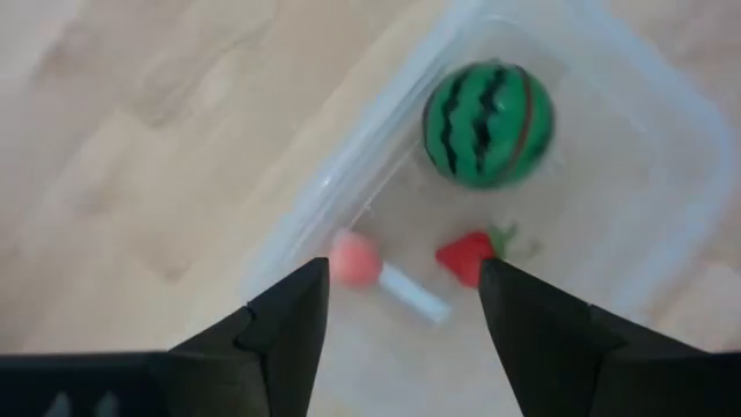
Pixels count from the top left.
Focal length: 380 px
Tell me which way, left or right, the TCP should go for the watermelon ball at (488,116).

Relative to the end effector, the watermelon ball at (488,116) falls on the right.

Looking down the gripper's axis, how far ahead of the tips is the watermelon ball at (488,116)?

The forward distance from the fingertips along the gripper's pointing direction to the watermelon ball at (488,116) is 0.062 meters.

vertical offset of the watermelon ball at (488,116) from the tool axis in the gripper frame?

For the arm to point straight at the watermelon ball at (488,116), its up/down shift in the gripper's own frame is 0.040 meters up.

